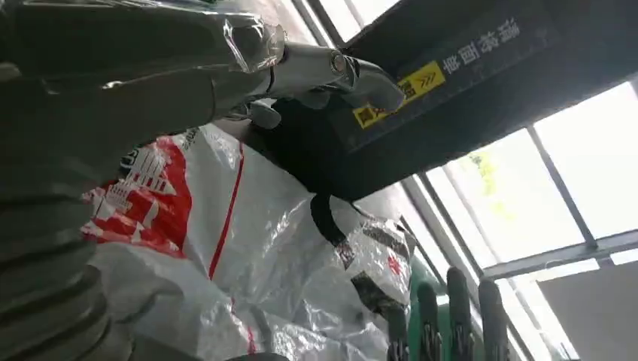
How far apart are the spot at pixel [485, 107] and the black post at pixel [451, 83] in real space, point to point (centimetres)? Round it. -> About 4 cm
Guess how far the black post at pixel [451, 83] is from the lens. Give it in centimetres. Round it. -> About 28 cm
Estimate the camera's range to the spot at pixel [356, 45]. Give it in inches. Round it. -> About 12 in
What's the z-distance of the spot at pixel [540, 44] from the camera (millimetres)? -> About 247 mm
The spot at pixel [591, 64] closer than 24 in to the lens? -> Yes
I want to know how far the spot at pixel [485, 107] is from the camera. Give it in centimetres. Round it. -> About 28 cm
